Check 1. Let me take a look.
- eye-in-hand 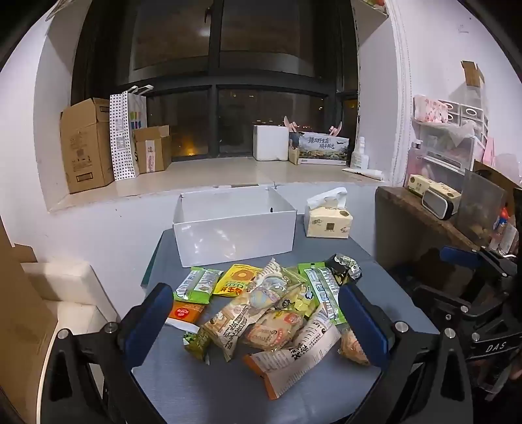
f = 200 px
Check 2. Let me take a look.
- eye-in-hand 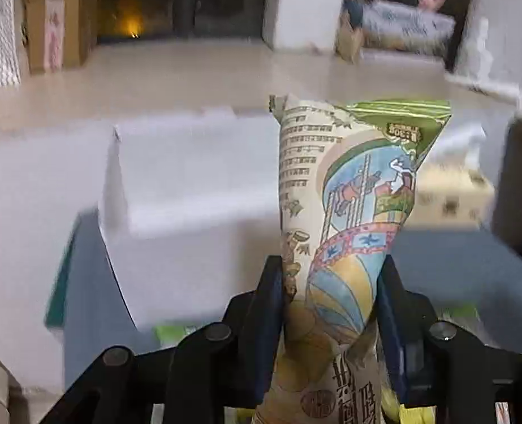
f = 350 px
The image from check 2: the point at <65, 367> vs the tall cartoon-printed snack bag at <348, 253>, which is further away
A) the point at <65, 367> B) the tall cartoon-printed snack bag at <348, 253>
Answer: A)
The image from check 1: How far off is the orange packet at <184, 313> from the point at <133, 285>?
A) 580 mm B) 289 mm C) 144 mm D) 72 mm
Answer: A)
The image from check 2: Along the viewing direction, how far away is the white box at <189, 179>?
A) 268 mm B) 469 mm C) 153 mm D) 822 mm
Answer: B)
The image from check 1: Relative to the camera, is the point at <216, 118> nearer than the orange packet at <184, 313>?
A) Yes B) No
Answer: B)
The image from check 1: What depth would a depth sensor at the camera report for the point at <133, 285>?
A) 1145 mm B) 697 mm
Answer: B)
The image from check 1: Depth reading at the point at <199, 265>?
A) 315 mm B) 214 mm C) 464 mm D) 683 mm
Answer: C)
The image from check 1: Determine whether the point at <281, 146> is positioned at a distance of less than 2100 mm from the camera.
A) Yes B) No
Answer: A)
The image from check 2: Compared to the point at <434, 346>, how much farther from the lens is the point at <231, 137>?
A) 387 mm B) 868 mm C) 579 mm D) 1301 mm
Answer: A)
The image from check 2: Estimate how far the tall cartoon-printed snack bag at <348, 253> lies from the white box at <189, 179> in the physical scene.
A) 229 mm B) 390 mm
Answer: B)
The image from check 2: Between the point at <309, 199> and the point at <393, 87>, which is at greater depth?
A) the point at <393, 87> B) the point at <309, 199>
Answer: A)
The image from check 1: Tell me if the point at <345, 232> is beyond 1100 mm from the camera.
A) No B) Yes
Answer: A)
